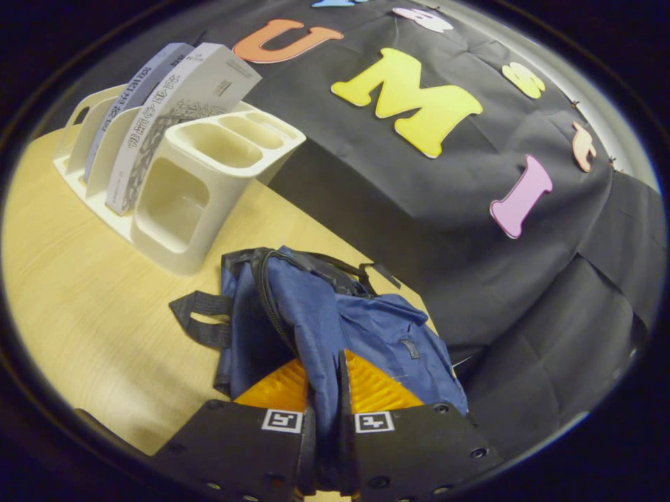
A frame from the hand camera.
(1) Which of these is closer to the viewer: the spot at (x=364, y=184) or the spot at (x=234, y=258)?
Solution: The spot at (x=234, y=258)
(2) Can you tell how far the spot at (x=438, y=150) is from the camera? Use cm. No need to be exact.
Solution: 53 cm
(3) Report the point-to-point distance between the spot at (x=438, y=150) and the spot at (x=509, y=304). Use cm. No need to be exact.
Solution: 65 cm
(4) what depth is the spot at (x=405, y=137) at
Use cm. No need to be exact.
Solution: 53 cm
(5) Please report the distance between the lens and the spot at (x=509, y=304). Use cm. No need to be exact.
Solution: 65 cm
(6) How far is the spot at (x=463, y=223) from where the picture was taken? Use cm. No need to be exact.
Solution: 59 cm
